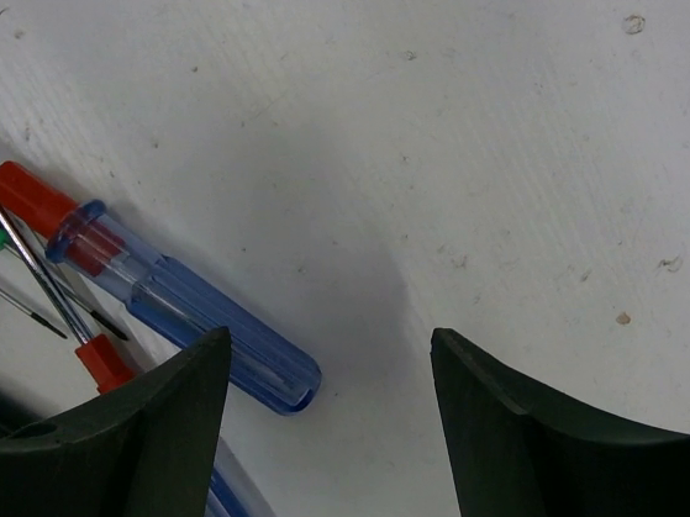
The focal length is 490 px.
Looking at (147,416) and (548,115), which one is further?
(548,115)

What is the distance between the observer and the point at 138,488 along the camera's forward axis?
7.8 centimetres

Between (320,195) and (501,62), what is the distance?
77 millimetres

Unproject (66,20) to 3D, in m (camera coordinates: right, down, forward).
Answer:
(-0.086, -0.074, 0.147)

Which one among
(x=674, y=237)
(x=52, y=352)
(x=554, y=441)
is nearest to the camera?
(x=554, y=441)

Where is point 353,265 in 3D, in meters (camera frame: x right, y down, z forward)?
(0.003, 0.003, 0.170)

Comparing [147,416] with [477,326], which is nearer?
[147,416]

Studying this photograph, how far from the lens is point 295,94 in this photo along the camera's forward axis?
159mm

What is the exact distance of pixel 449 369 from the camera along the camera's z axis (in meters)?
0.124

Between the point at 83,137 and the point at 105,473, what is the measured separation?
4.75 inches

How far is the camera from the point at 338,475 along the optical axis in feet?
0.593

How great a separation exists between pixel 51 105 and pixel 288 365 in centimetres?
11.1

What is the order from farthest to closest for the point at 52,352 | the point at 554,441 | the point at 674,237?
the point at 674,237 → the point at 52,352 → the point at 554,441

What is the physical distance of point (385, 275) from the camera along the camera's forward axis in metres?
0.172

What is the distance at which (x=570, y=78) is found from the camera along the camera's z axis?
171mm

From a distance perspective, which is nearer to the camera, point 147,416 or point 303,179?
point 147,416

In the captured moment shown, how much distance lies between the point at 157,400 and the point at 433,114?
0.126 meters

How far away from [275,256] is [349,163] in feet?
0.132

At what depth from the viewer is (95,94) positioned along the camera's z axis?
15.1 centimetres

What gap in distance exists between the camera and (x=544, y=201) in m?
0.176

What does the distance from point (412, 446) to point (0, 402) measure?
0.472 ft

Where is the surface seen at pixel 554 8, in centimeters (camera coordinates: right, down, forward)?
(7.2, -8.6, 16.6)

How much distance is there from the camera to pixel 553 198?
0.176 m
